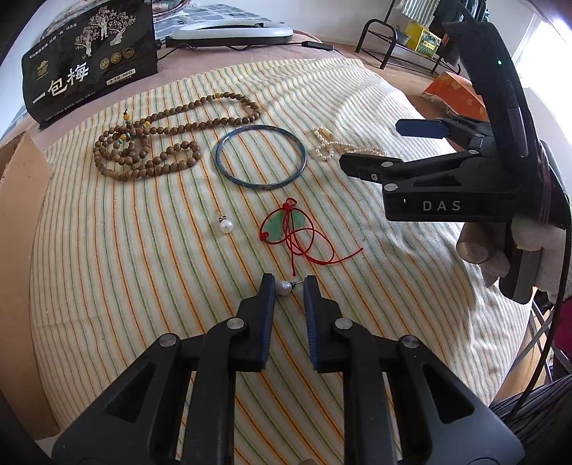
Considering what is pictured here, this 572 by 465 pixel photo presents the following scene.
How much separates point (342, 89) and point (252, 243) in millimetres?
237

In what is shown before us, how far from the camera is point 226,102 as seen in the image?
18.9cm

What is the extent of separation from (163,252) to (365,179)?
13.9 centimetres

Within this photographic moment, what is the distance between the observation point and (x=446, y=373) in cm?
4.4

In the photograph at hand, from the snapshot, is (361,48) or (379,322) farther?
(361,48)

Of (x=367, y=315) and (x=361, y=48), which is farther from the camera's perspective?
(x=361, y=48)

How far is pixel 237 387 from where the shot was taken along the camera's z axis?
9.2cm

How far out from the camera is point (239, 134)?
6.74 inches

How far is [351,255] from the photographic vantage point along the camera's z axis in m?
0.138

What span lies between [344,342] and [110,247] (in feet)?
0.476

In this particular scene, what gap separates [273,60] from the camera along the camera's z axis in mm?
256

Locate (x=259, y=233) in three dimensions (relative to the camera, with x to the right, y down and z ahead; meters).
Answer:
(-0.017, 0.005, 0.136)

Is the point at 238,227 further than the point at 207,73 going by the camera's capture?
No

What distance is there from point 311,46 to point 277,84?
233 mm

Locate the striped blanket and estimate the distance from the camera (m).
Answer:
(142,271), 0.110 m

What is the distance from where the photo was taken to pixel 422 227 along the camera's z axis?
0.533 ft

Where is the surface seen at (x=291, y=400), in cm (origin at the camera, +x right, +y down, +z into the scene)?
(0.2, 9.6, 9.3)

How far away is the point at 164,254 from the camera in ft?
0.385

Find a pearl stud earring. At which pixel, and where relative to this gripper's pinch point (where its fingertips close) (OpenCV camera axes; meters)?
[285,288], offset (-0.001, 0.001, -0.009)
